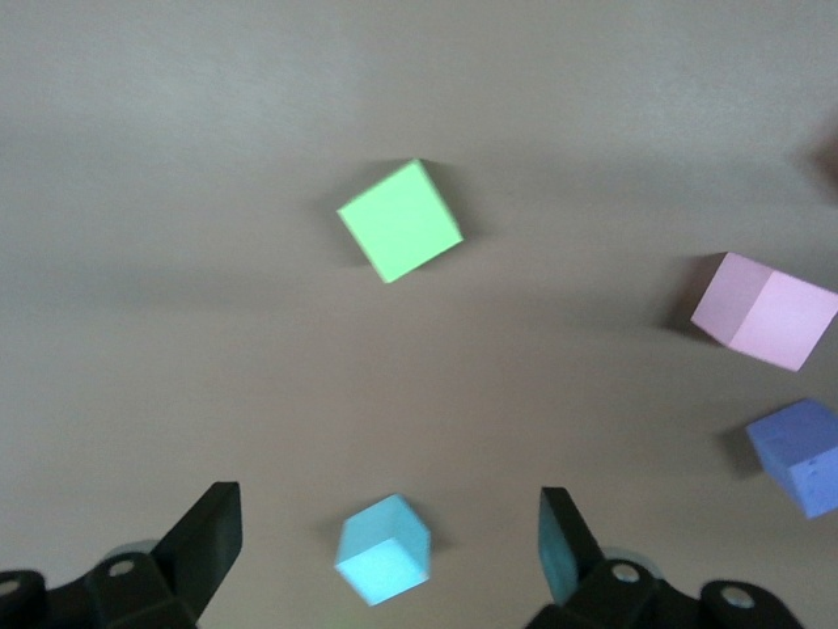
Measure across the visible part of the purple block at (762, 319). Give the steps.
Real span ≈ 6.2 cm
Edge pixels: (749, 354), (781, 272)
Span in pixels = √((781 - 749)² + (354 - 272)²) = 88 px
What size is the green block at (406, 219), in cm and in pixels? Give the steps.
Real span ≈ 6.3 cm
Edge pixels: (361, 248), (440, 198)
Span in pixels = √((440 - 361)² + (248 - 198)²) = 93 px
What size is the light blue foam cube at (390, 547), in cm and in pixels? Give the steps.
Real span ≈ 9.0 cm
Edge pixels: (342, 573), (426, 528)
Span in pixels = √((426 - 342)² + (573 - 528)²) = 95 px
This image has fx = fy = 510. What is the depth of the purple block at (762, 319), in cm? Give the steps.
Depth = focal length × real span / span in pixels = 510 × 6.2 / 88 = 35.9 cm
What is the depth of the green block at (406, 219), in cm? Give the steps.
Depth = focal length × real span / span in pixels = 510 × 6.3 / 93 = 34.5 cm
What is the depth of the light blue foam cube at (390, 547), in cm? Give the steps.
Depth = focal length × real span / span in pixels = 510 × 9.0 / 95 = 48.3 cm
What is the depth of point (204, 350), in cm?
44.5
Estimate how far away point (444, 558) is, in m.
0.523
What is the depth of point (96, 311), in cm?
43.4
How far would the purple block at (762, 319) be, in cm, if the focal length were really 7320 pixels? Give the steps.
Depth = focal length × real span / span in pixels = 7320 × 6.2 / 88 = 515.7 cm
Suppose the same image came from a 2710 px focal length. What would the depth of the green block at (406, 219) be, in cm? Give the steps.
Depth = focal length × real span / span in pixels = 2710 × 6.3 / 93 = 183.6 cm
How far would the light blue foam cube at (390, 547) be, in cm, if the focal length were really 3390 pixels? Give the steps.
Depth = focal length × real span / span in pixels = 3390 × 9.0 / 95 = 321.2 cm
